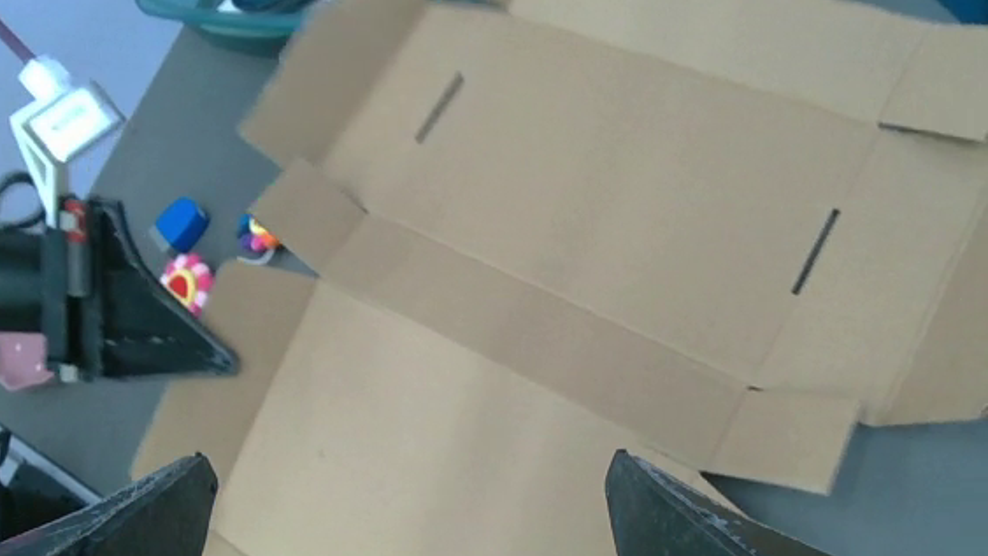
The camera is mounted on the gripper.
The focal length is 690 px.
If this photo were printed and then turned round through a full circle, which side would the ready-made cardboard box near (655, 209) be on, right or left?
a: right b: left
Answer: a
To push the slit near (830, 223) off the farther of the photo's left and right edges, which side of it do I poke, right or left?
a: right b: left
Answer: a
